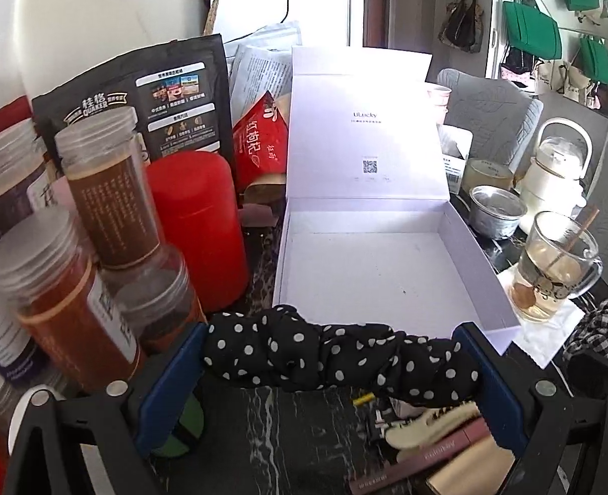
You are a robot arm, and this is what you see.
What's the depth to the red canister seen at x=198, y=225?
10.1 in.
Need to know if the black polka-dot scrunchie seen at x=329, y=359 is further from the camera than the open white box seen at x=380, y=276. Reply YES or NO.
NO.
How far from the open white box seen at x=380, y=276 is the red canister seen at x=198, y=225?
8.4 in.
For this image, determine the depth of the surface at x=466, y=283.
13.0 in.
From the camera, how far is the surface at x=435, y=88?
19.5 in.
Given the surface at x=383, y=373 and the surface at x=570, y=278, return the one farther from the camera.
The surface at x=570, y=278.
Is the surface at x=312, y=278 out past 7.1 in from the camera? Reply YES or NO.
YES.
